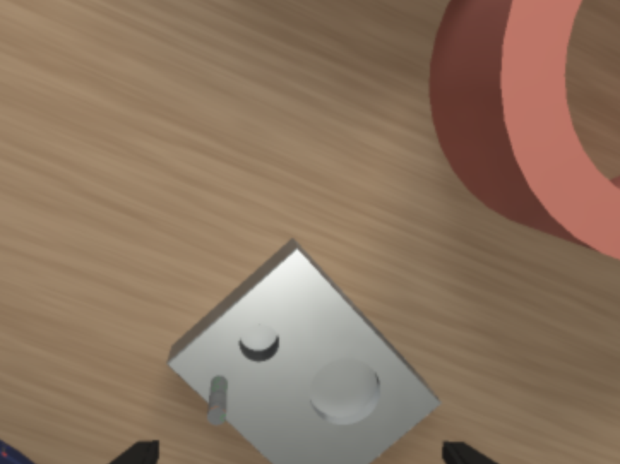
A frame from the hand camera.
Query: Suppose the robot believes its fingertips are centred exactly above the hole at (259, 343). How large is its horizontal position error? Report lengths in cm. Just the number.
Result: 1.4
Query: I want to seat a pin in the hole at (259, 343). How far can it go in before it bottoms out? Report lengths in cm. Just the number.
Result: 0.9
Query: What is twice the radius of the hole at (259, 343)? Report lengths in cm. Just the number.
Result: 1.3
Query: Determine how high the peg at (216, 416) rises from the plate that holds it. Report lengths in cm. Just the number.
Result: 2.0
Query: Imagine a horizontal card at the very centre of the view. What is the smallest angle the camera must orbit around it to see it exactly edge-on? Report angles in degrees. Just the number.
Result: 76
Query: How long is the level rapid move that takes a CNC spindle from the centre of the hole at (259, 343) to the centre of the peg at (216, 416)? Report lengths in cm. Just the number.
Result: 1.9
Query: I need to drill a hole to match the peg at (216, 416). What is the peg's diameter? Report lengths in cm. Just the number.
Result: 0.6
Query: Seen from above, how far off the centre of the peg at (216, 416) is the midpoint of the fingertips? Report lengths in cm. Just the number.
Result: 2.3
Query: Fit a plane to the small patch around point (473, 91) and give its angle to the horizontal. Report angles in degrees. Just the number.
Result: 90
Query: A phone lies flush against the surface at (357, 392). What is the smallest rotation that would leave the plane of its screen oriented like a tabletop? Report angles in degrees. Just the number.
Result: 0
